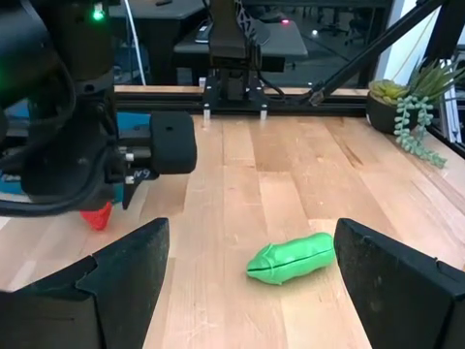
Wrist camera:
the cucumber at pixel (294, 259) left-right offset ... 4.8 centimetres right
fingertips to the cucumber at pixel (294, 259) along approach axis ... 13.2 centimetres
